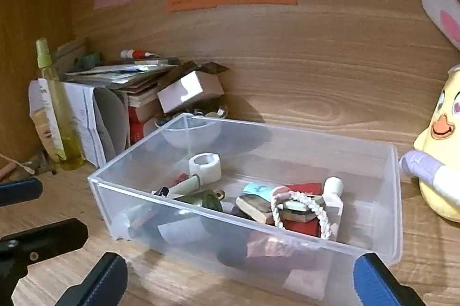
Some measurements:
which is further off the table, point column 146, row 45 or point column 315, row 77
point column 146, row 45
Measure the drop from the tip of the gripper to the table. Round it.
about 4 inches
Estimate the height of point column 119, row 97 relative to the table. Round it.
about 4 inches
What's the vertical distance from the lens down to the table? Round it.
about 8 inches
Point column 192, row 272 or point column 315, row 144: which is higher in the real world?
point column 315, row 144
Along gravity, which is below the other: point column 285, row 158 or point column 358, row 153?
point column 285, row 158
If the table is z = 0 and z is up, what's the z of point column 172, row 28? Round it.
about 7 inches
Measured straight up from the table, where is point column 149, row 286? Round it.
about 0 inches
